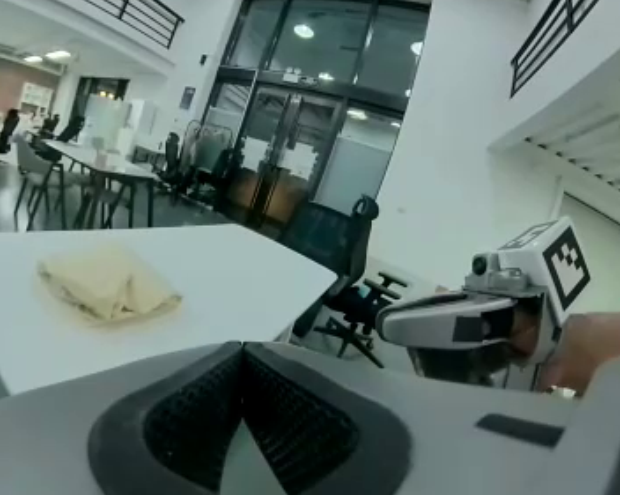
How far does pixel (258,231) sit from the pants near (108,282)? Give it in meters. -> It's about 4.201 meters.
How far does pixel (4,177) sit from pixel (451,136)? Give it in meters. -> It's about 6.052 meters.
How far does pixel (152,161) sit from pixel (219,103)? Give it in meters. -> It's about 1.771 meters.
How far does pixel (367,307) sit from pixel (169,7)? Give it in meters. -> It's about 6.257 meters.
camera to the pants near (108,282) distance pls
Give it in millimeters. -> Its depth is about 370 millimeters.
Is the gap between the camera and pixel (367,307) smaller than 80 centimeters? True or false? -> false
